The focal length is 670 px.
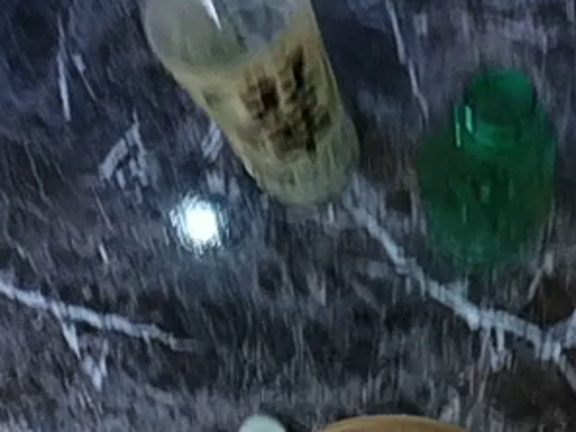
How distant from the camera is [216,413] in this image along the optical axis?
1.183 ft

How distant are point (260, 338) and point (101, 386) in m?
0.103

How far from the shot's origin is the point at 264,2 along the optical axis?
22.0cm

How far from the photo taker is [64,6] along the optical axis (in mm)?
468

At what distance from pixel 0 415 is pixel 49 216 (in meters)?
0.133

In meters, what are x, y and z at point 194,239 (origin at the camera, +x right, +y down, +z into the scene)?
(-0.055, 0.014, 0.392)

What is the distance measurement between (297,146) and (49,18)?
0.279 metres

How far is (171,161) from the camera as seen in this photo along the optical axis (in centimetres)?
40.9

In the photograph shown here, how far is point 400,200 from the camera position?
0.370 m

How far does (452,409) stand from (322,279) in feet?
0.329

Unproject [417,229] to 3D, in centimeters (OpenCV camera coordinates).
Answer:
(7.2, 0.8, 36.3)

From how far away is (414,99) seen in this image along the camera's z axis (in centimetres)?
38.6

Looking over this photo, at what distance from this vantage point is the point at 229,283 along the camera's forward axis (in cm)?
38.0

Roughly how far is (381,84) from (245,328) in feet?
0.542

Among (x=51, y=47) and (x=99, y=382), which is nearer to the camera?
(x=99, y=382)

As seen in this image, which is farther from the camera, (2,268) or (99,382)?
(2,268)

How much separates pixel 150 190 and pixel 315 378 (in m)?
0.152

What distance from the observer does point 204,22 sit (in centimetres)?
21.9

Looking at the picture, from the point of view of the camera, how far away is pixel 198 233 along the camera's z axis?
1.287ft

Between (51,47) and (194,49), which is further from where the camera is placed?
(51,47)

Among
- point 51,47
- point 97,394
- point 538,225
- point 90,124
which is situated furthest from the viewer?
point 51,47

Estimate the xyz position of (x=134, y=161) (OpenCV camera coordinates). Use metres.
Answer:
(-0.098, -0.033, 0.416)

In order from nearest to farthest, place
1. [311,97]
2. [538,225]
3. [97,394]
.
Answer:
[311,97]
[538,225]
[97,394]
